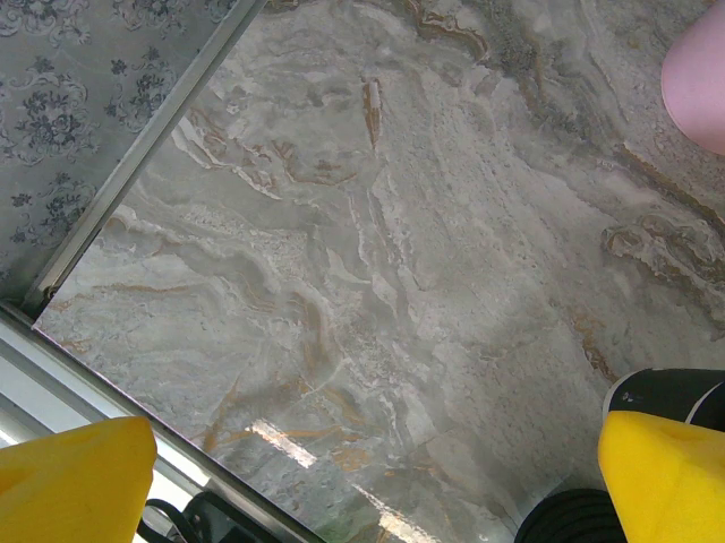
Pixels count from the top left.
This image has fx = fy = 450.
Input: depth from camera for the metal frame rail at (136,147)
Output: about 34.7 centimetres
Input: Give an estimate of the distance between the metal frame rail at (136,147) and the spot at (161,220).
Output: about 7.7 centimetres
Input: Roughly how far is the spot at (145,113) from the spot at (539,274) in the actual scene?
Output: about 33.3 centimetres
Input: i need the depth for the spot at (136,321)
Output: about 30.9 centimetres
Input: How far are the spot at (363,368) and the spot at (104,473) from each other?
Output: about 22.7 centimetres
